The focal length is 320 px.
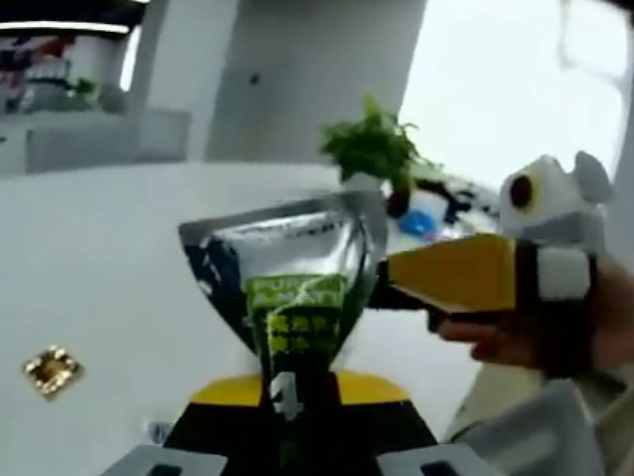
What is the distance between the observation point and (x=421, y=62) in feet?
7.045

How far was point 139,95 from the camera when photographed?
88.72 inches

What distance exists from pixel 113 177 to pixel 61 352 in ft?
2.419

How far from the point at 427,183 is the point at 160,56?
90.16 inches

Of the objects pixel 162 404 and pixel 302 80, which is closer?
pixel 162 404

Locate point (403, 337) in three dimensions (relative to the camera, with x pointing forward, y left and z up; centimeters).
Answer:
(49.0, -14.2, -16.0)

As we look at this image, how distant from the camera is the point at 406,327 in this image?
0.521 m

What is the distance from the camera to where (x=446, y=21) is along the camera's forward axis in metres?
1.941

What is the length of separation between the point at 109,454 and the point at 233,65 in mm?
3732

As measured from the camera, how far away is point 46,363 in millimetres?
245

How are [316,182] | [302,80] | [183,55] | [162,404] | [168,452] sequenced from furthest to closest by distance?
[302,80] > [183,55] > [316,182] > [162,404] > [168,452]

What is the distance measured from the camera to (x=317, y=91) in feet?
8.855

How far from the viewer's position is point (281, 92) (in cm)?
290.6

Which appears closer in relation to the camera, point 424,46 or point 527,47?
point 527,47

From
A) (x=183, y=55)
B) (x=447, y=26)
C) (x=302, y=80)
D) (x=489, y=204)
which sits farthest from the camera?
(x=302, y=80)

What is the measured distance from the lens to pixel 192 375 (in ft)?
1.056

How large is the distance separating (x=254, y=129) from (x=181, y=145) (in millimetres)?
1435

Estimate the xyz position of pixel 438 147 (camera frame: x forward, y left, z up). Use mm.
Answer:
(2232, -923, 673)

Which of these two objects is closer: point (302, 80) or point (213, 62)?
point (213, 62)

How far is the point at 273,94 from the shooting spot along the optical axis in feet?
9.708

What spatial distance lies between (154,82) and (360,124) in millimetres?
2038

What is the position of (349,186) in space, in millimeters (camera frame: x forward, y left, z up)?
(1061, -110, 170)

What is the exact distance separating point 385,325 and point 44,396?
49.5cm
